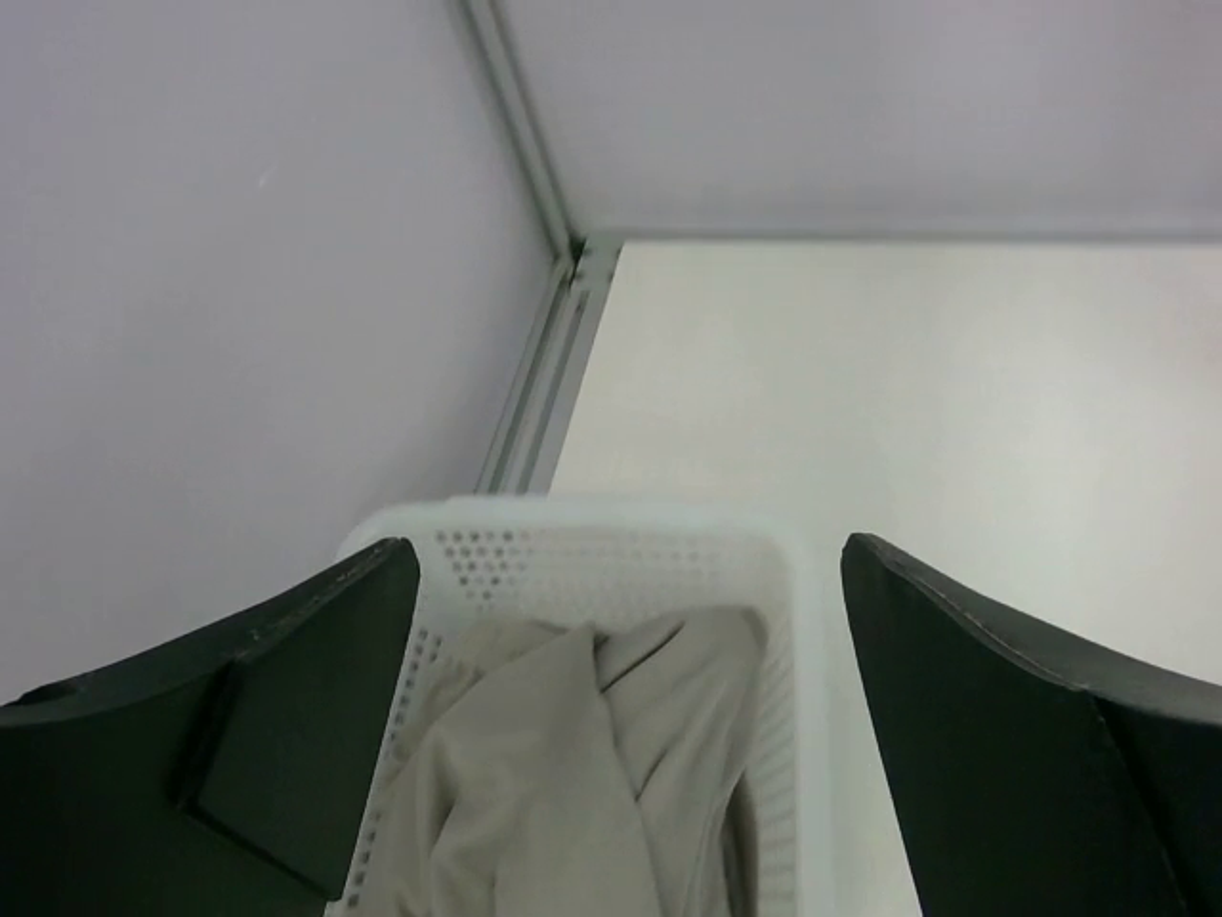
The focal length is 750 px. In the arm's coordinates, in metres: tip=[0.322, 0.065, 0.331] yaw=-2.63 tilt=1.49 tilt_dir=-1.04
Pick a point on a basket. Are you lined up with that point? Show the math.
Basket: at (764, 803)
Going straight down, the gripper lands at: (731, 802)
Offset right in the picture ≈ 0.016 m
Offset up in the picture ≈ -0.001 m
Picture right, in the arm's axes = (cos(yaw), sin(yaw)) = (cos(-2.63), sin(-2.63)) = (-0.872, -0.490)
Picture up, in the arm's axes = (-sin(yaw), cos(yaw)) = (0.490, -0.872)
Move = offset right · picture right + offset up · picture up = 0.016 · (-0.872, -0.490) + (-0.001) · (0.490, -0.872) = (-0.014, -0.007) m
Target = tip + move = (0.322, 0.065) + (-0.014, -0.007) = (0.308, 0.058) m
Distance to move = √((-0.014)² + (-0.007)²) = 0.016 m
Lined up (within 0.02 m)? 0.016 < 0.02, so yes
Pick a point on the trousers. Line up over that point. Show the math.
Trousers: at (573, 765)
Going straight down, the gripper lands at: (731, 802)
Offset right in the picture ≈ -0.067 m
Offset up in the picture ≈ 0.010 m
Picture right, in the arm's axes = (cos(yaw), sin(yaw)) = (cos(-2.63), sin(-2.63)) = (-0.872, -0.490)
Picture up, in the arm's axes = (-sin(yaw), cos(yaw)) = (0.490, -0.872)
Move = offset right · picture right + offset up · picture up = -0.067 · (-0.872, -0.490) + 0.010 · (0.490, -0.872) = (0.063, 0.024) m
Target = tip + move = (0.322, 0.065) + (0.063, 0.024) = (0.385, 0.089) m
Distance to move = √(0.063² + 0.024²) = 0.067 m
Lined up already (within 0.02 m)? 0.067 ≥ 0.02, so no
